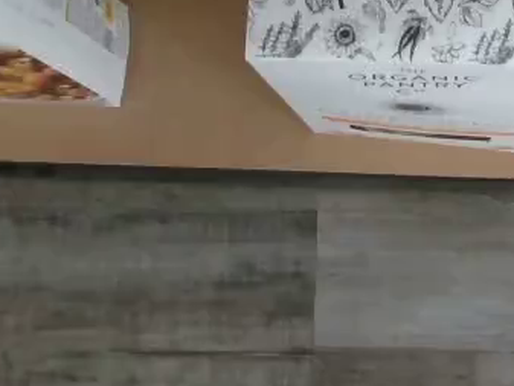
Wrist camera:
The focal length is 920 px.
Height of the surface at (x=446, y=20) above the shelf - 187 millimeters
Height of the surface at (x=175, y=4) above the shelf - 0 millimeters
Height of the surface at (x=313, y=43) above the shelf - 183 millimeters
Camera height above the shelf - 491 millimeters
